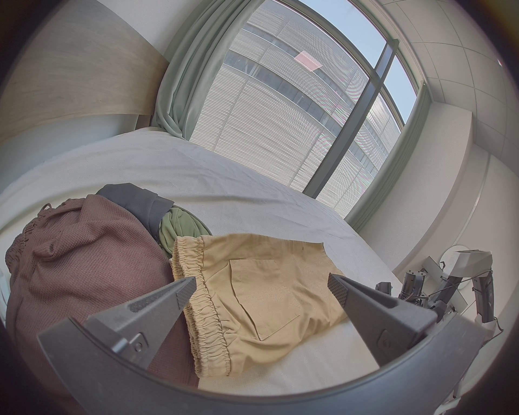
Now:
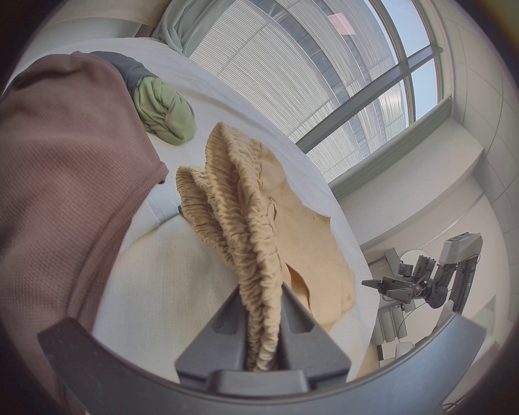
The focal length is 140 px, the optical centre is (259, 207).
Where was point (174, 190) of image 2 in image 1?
hidden
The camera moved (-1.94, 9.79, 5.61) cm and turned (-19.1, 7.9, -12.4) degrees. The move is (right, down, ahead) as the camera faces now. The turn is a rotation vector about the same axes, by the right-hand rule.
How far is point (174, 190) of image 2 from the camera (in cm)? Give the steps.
In image 1: hidden, so can't triangulate
Depth ≈ 13.4 cm
